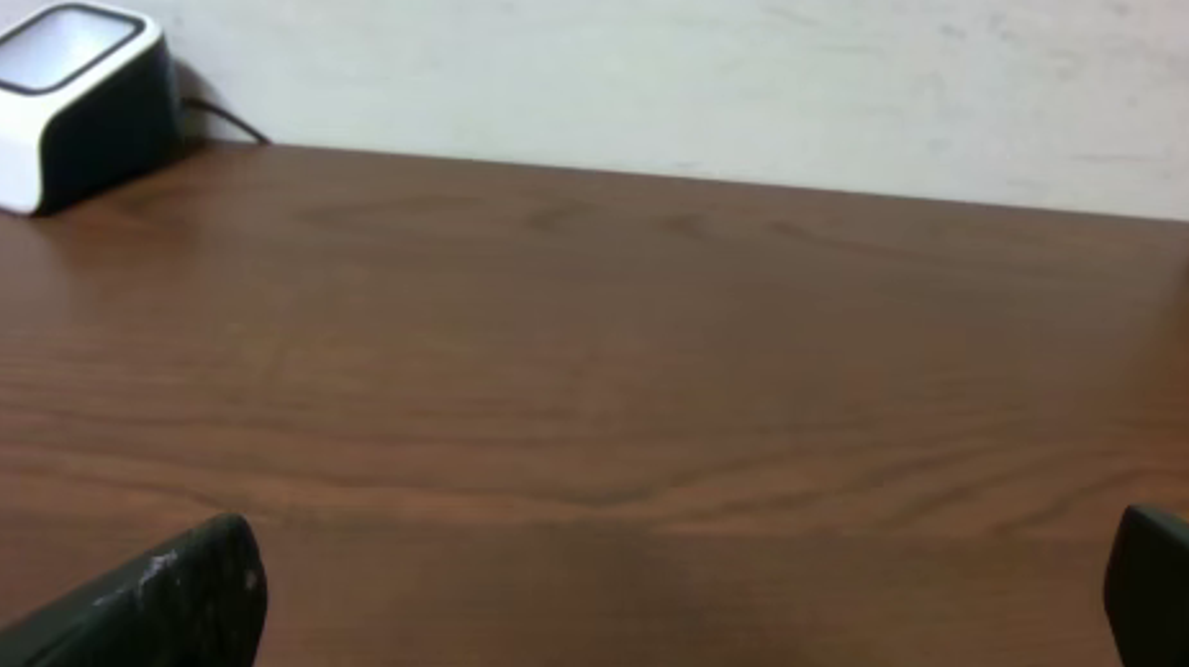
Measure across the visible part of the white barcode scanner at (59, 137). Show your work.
Actual size ≈ 10.4 cm
Edge pixels: (13, 30), (85, 197)
Size in the image = √((85 - 13)² + (197 - 30)²) = 182 px
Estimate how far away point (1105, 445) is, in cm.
40.2
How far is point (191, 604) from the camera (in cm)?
7.9
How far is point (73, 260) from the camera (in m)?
0.416
